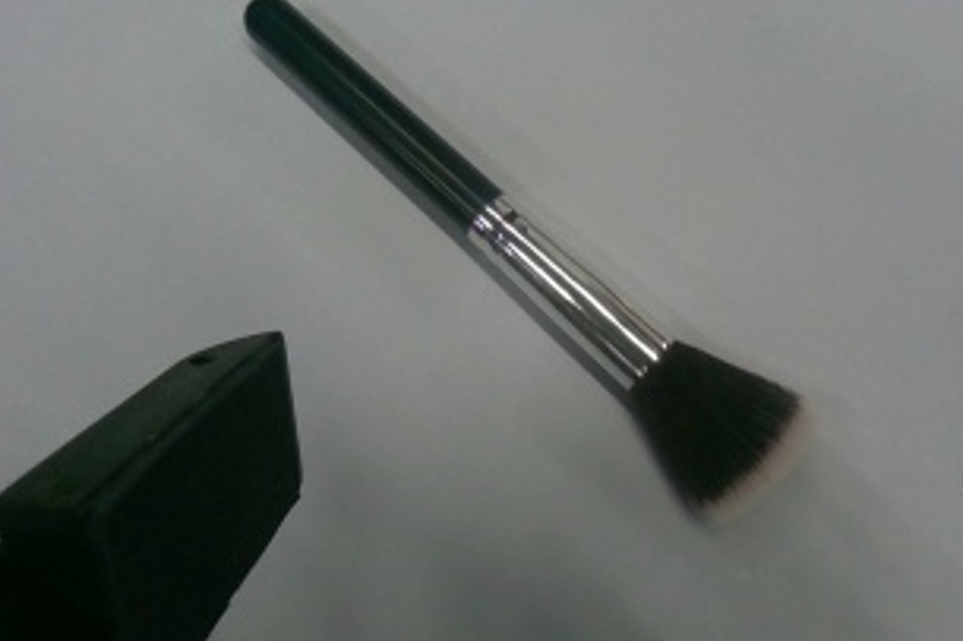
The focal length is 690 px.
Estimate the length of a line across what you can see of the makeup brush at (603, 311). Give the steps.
Real size ≈ 13.0 cm
Edge pixels: (334, 42), (769, 477)
Size in the image = √((769 - 334)² + (477 - 42)²) = 615 px
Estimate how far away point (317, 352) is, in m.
0.147
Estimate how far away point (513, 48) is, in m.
0.158
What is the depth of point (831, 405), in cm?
14.2
